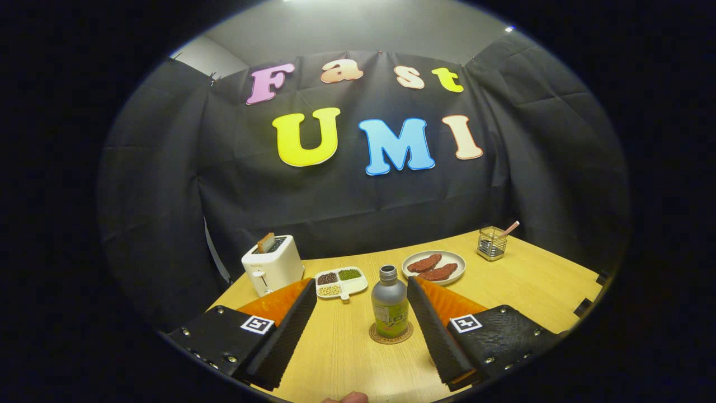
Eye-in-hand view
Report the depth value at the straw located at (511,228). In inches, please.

17.0 inches

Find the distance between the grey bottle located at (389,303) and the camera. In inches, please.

8.8 inches

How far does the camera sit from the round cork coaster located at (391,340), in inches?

9.9 inches

